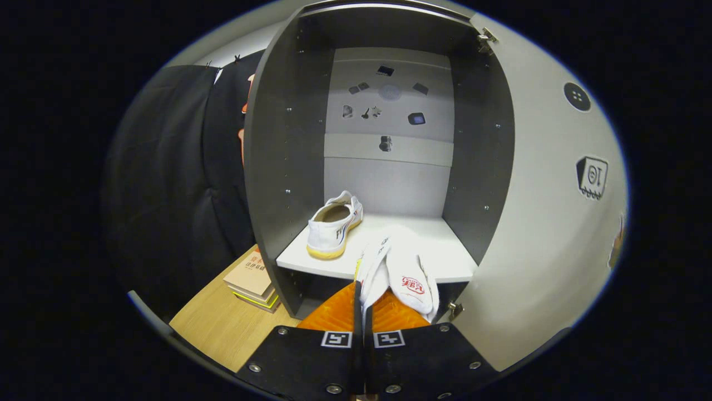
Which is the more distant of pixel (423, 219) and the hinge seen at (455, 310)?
pixel (423, 219)
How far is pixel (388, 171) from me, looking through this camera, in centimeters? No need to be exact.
48 centimetres
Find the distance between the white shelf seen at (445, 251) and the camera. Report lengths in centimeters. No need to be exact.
32 centimetres
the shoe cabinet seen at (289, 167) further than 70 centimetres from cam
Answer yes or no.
no
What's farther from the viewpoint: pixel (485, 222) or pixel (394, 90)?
pixel (394, 90)
